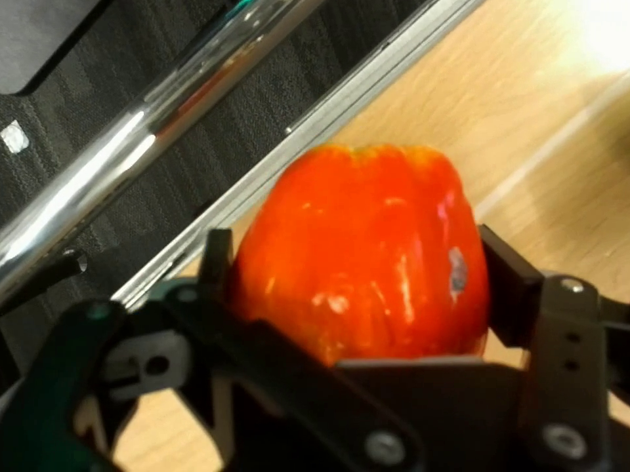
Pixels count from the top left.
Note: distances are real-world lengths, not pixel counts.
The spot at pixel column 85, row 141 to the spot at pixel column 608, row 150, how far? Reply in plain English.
Straight line: 1008 millimeters.
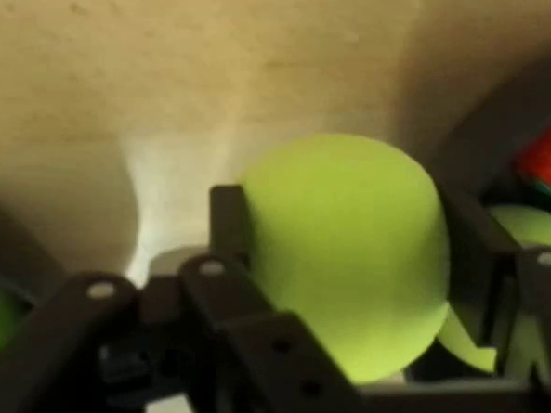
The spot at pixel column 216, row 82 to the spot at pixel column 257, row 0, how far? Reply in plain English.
Straight line: 29 millimeters.
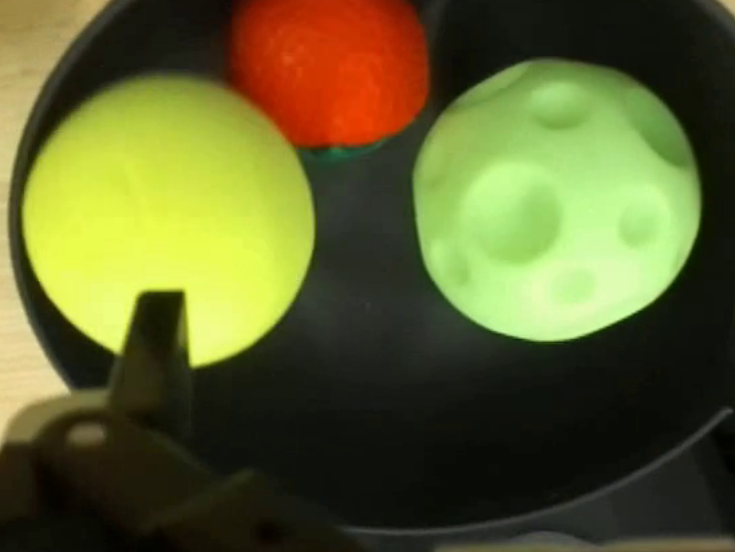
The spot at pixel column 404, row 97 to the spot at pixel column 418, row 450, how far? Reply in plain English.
Straight line: 110 millimeters.
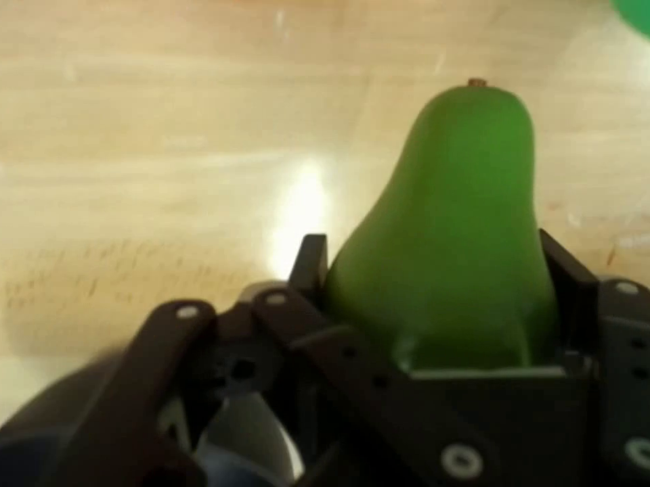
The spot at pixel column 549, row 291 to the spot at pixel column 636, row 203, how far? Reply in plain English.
Straight line: 119 millimeters.
